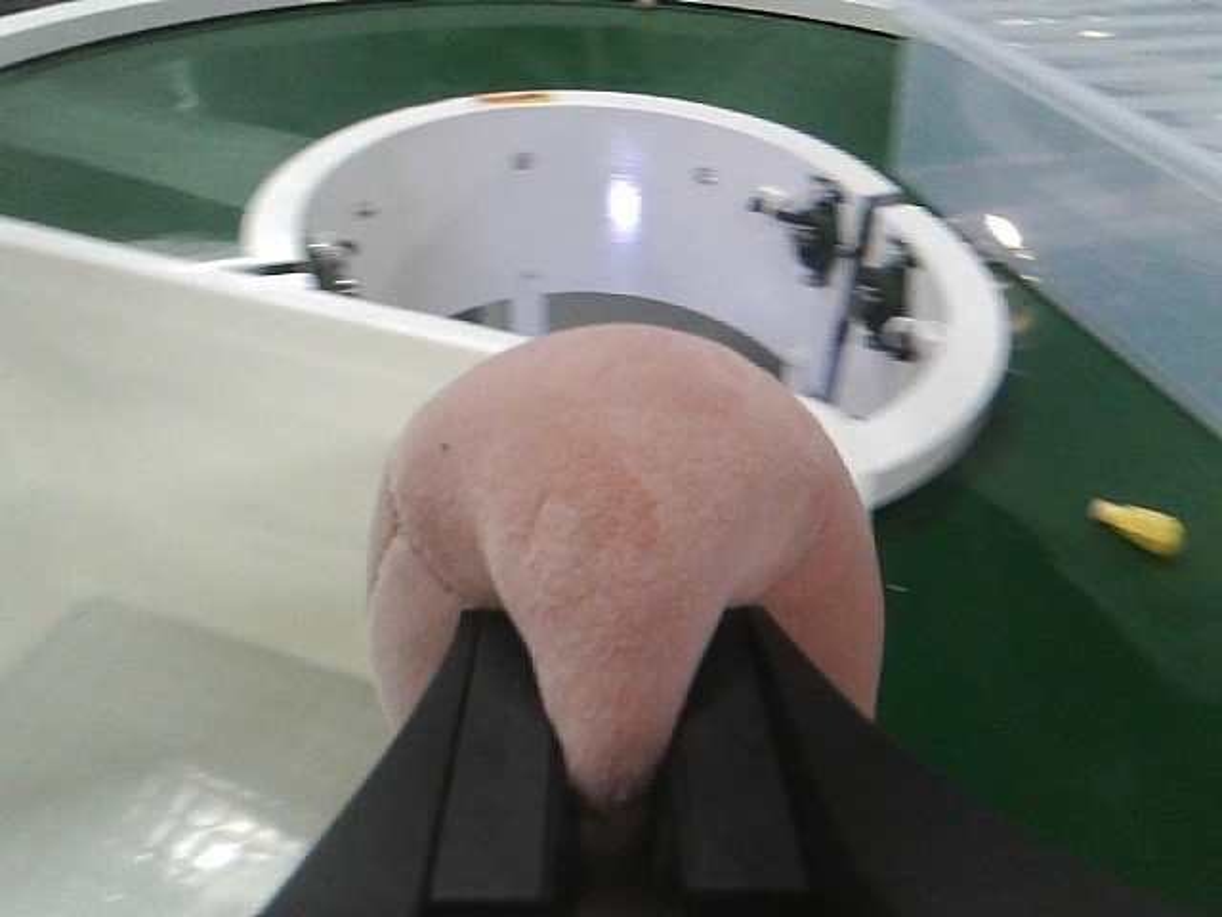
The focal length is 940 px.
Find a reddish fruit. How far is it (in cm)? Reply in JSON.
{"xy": [631, 516], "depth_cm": 9.9}
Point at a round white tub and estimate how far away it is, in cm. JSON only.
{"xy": [944, 383], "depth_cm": 64.6}
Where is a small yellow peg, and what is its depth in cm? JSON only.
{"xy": [1140, 530], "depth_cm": 58.1}
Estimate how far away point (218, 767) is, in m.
0.431
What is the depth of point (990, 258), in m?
0.876
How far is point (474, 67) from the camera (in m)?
1.212
